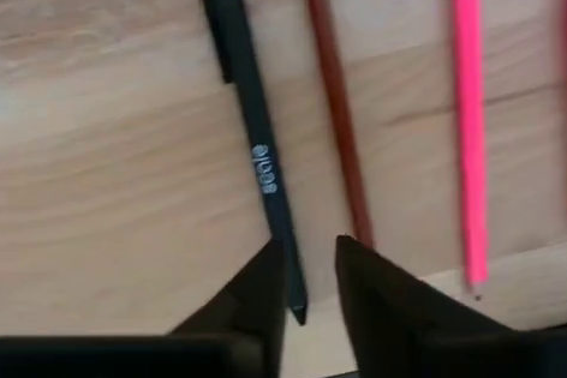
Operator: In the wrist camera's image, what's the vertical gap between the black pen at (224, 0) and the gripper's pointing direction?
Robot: In the gripper frame, the vertical correction needed to align with the black pen at (224, 0) is 6.6cm up.
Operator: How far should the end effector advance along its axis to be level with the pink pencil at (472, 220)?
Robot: In the pointing direction, the distance still to close between the jaws and the pink pencil at (472, 220) is 2.8cm.
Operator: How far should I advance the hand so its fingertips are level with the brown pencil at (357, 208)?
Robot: The axial distance from the jaws to the brown pencil at (357, 208) is 3.0cm.
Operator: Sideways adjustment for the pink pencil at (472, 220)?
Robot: With respect to the gripper tips, the lateral displacement of the pink pencil at (472, 220) is 6.1cm to the right.
